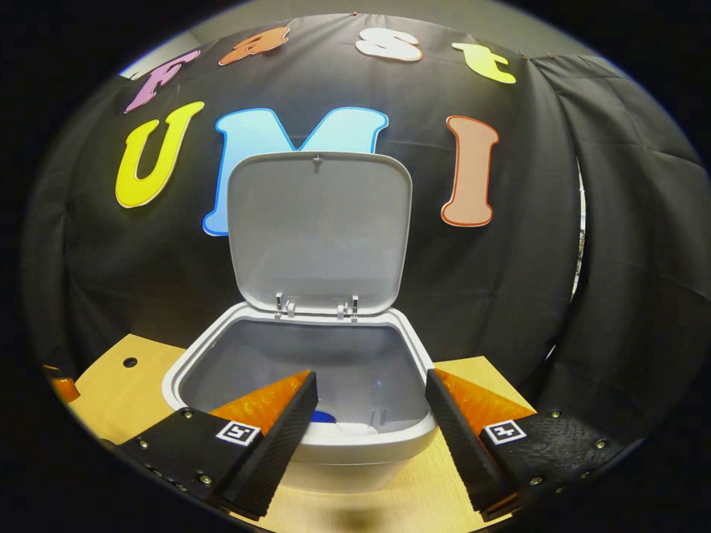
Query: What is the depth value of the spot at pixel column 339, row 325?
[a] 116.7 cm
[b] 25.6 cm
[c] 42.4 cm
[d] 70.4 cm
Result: b
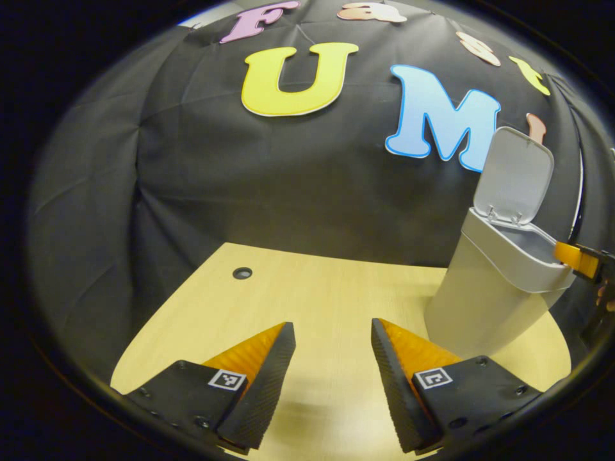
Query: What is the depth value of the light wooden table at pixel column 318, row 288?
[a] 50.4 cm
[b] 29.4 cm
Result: a
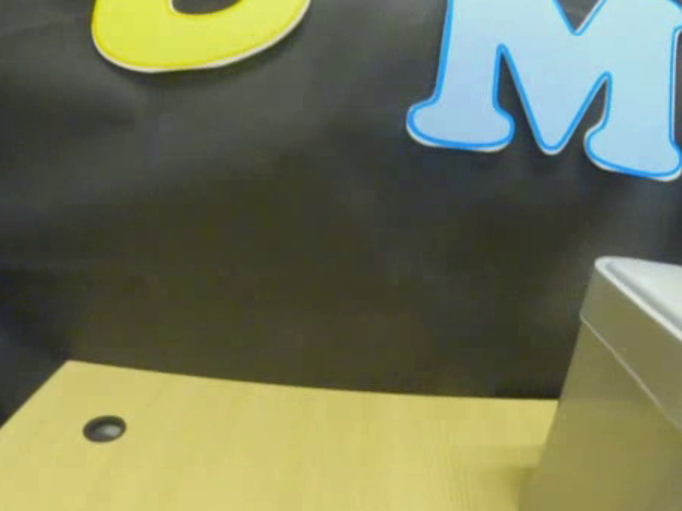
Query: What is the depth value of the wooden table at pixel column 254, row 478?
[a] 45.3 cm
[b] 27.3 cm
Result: a
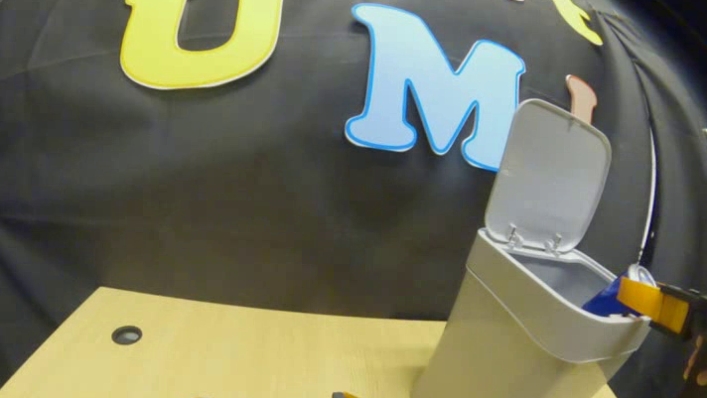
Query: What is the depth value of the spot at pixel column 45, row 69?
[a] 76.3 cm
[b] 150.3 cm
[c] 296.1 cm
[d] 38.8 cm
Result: d
